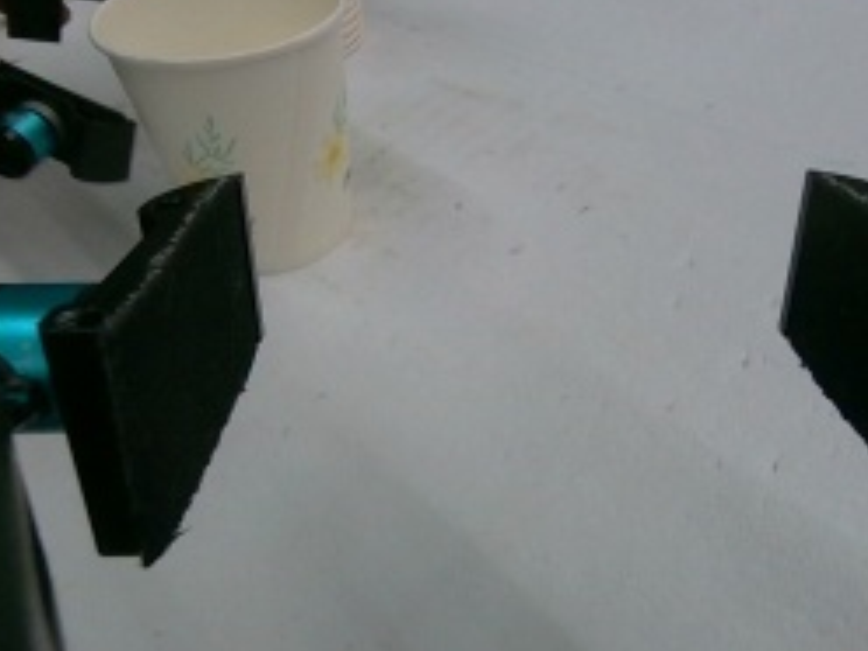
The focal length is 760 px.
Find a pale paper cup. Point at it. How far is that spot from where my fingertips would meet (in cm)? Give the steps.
Where the fingertips would meet: pixel (521, 306), depth ≈ 11.2 cm
Pale paper cup: pixel (257, 78), depth ≈ 20.5 cm
Forward = object depth - fingertip depth = 20.5 - 11.2 = 9.3 cm
Right of the fingertips ≈ -6.4 cm
Down from the fingertips ≈ -5.6 cm
Total distance = √(forward² + right² + down²) = √(9.3² + (-6.4)² + (-5.6)²) = 12.6 cm
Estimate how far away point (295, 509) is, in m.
0.184
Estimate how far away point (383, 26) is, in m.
0.390
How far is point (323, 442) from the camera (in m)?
0.198
